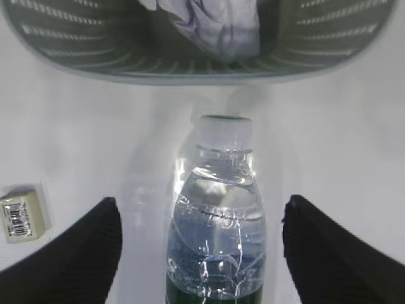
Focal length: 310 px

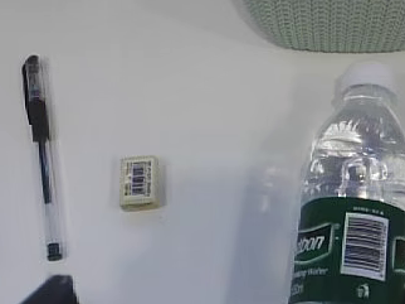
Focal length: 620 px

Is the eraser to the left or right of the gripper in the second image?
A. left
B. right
A. left
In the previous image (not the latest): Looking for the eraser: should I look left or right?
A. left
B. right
A. left
